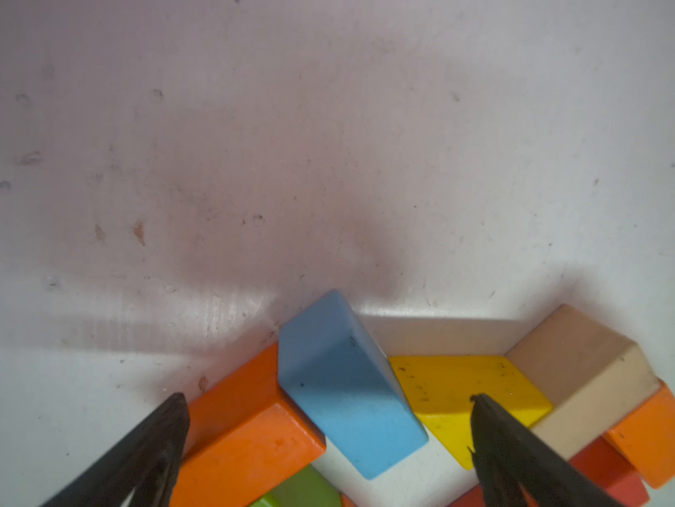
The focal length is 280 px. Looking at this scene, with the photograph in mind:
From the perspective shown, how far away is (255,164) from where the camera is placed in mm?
94

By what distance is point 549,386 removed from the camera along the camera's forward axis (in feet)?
0.391

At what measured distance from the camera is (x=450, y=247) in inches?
4.58

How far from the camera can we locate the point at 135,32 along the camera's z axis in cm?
7.8

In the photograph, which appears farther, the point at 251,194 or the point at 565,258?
the point at 565,258

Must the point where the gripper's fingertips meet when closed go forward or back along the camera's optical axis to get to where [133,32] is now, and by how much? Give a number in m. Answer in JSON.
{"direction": "back", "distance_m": 0.019}

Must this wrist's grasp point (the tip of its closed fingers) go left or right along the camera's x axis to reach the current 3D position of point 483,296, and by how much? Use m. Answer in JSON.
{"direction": "right", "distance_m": 0.067}

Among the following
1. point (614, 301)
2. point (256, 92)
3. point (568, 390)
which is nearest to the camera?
point (256, 92)

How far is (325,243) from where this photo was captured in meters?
0.107

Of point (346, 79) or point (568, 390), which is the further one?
point (568, 390)

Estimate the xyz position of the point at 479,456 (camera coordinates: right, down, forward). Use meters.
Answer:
(0.044, 0.060, 0.092)

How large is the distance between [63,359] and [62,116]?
0.082 meters

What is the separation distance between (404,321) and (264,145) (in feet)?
0.285

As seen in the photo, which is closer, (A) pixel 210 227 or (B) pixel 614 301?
(A) pixel 210 227

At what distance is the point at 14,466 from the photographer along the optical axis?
11.3cm

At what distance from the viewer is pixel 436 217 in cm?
11.1

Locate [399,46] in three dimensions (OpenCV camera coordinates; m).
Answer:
(0.020, -0.062, 0.090)

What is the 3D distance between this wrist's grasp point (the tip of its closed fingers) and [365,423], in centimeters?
1.5

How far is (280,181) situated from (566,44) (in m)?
0.107

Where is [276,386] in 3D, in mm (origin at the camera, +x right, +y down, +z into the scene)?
(-20, 41, 93)

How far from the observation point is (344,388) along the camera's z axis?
0.093m

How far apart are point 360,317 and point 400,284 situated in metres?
0.021

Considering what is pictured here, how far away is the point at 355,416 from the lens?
0.098 m

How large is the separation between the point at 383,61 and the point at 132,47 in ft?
0.246

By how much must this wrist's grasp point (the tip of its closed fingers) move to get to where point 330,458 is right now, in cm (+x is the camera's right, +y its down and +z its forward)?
(0.0, 4.7, 4.7)

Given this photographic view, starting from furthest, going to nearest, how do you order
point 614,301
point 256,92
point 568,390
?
point 614,301 → point 568,390 → point 256,92
